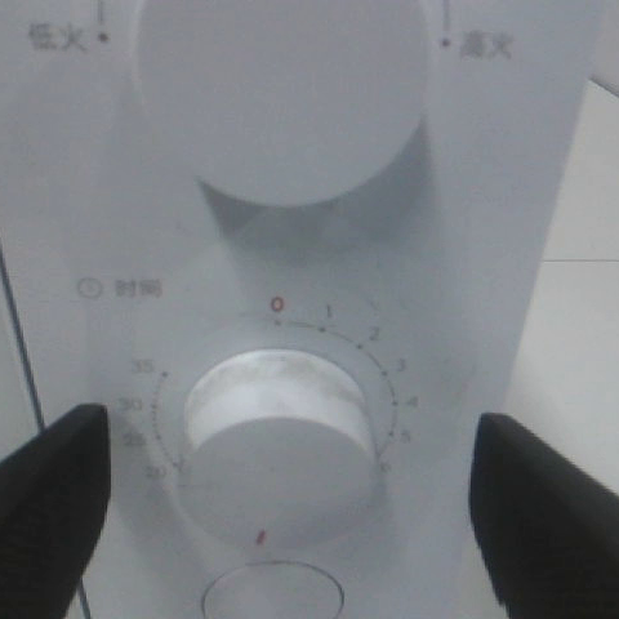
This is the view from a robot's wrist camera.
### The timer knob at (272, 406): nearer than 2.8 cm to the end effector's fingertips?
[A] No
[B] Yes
[B] Yes

